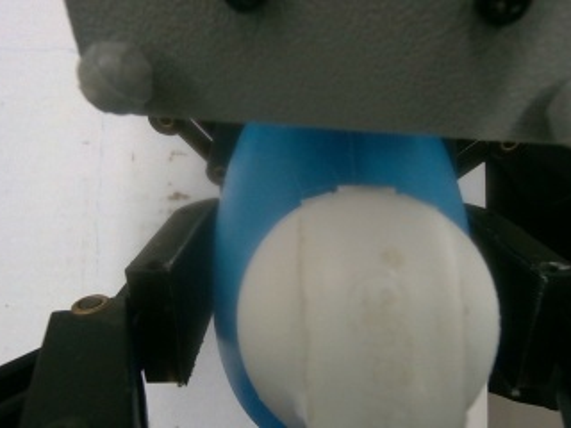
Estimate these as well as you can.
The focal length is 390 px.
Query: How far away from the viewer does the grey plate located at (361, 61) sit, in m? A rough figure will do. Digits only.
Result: 0.05
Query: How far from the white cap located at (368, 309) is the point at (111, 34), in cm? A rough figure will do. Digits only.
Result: 5
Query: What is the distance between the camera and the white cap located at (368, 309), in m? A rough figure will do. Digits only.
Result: 0.05
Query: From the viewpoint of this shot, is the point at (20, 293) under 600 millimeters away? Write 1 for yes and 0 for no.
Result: 1
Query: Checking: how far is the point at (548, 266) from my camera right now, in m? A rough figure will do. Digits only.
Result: 0.07
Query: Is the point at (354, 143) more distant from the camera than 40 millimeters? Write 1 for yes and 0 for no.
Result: 1
